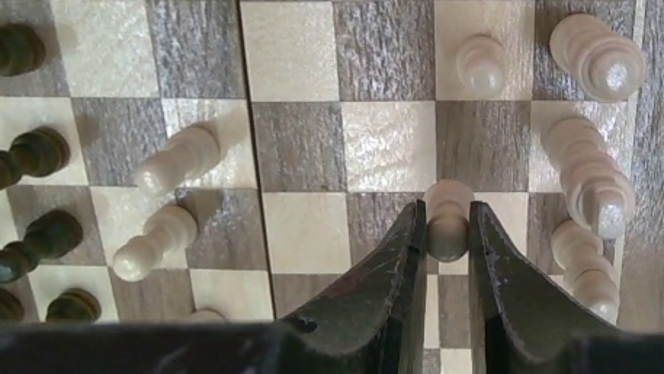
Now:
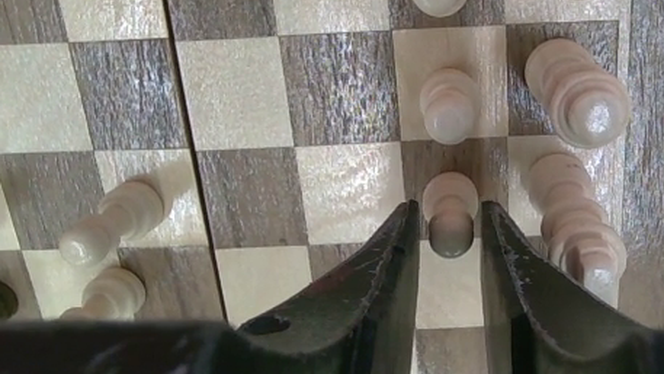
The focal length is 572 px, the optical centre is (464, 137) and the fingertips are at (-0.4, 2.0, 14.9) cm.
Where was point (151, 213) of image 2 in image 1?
[209, 155]
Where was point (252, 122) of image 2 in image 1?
[302, 78]
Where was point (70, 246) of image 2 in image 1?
[145, 176]
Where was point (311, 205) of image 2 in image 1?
[351, 156]
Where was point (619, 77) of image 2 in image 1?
[635, 45]
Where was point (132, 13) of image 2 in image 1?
out of view
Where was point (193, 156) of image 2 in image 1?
[249, 106]
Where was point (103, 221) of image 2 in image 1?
[173, 157]
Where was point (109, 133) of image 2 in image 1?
[175, 82]
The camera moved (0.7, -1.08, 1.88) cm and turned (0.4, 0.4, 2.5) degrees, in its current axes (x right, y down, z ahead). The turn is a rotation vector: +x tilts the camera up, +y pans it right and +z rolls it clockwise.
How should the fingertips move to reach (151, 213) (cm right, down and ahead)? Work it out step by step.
In image 1: (209, 155)
Lens distortion: small
Without the rotation = (209, 155) rotated by (-0.4, -0.4, -2.5) degrees = (205, 170)
Disparity in x = 205 - 151 = 54 px
Pixels from centre = 205 - 464 = -259 px
Depth = (focal length × move right - pixels from centre × move ahead) / disparity = (572 × 0.7 - (-259) × 1.88) / 54 = (400.4 - (-486.92)) / 54 = 887.32 / 54 = 16.4 cm
Right of the camera = (x - centre x) × depth / focal length = (151 - 464) × 16.4 / 572 = -9.0 cm
Down from the camera = (y - centre y) × depth / focal length = (213 - 137) × 16.4 / 572 = 2.2 cm
From the fingertips = (right, down, depth) - fingertips = (-9.0, 2.2, 16.4) - (-0.4, 2.0, 14.9) = (-8.6, 0.2, 1.5) cm
Between the fingers? no
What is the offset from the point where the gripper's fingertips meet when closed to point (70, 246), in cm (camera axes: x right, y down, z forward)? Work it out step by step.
In image 1: (145, 176)
Lens distortion: small
Without the rotation = (145, 176) rotated by (-0.4, -0.4, -2.5) degrees = (142, 194)
Disparity in x = 142 - 70 = 72 px
Pixels from centre = 142 - 464 = -322 px
Depth = (focal length × move right - pixels from centre × move ahead) / disparity = (572 × 0.7 - (-322) × 1.88) / 72 = (400.4 - (-605.36)) / 72 = 1005.76 / 72 = 14.0 cm
Right of the camera = (x - centre x) × depth / focal length = (70 - 464) × 14.0 / 572 = -9.6 cm
Down from the camera = (y - centre y) × depth / focal length = (246 - 137) × 14.0 / 572 = 2.7 cm
From the fingertips = (right, down, depth) - fingertips = (-9.6, 2.7, 14.0) - (-0.4, 2.0, 14.9) = (-9.2, 0.7, -0.9) cm
Between the fingers? no
